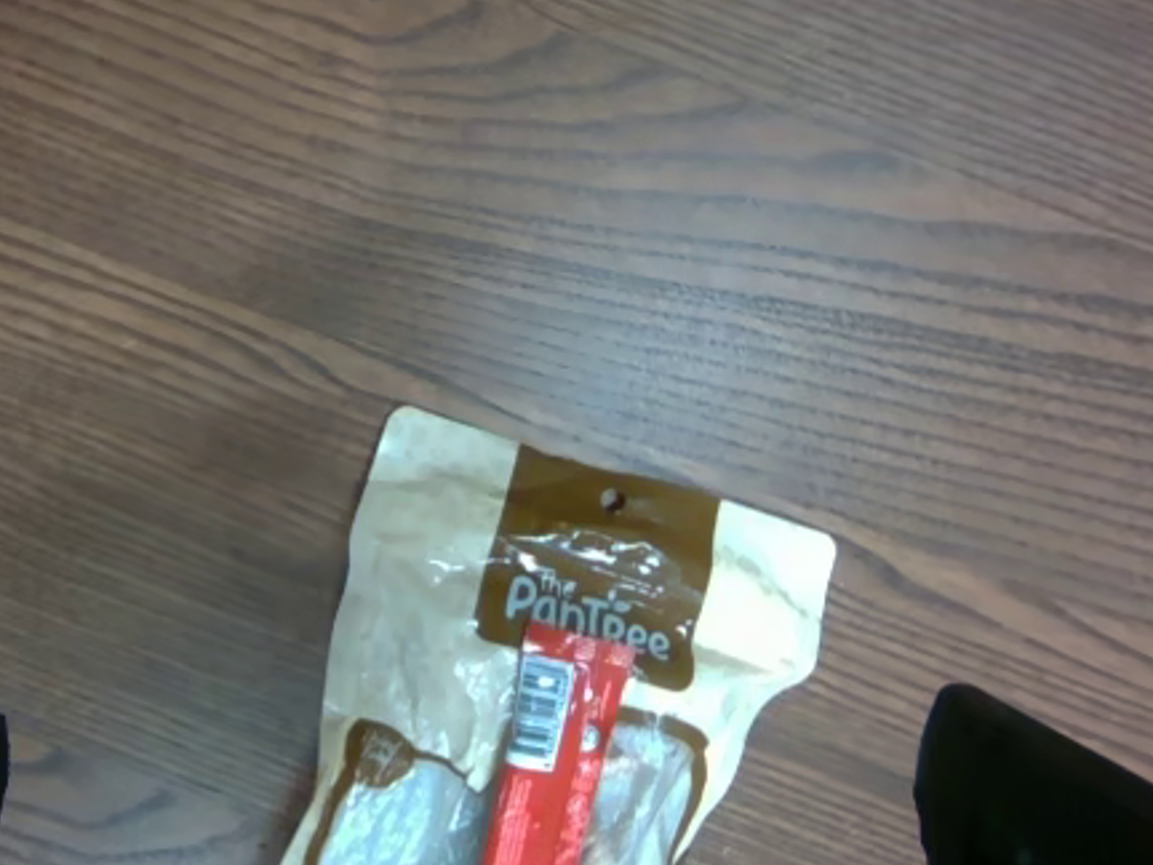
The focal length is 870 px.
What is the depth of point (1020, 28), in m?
0.284
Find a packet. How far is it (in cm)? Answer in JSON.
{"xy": [508, 537], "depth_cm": 27.0}
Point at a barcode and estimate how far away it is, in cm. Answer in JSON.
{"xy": [548, 676], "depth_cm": 25.8}
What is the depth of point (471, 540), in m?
0.269
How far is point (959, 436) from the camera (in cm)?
28.8
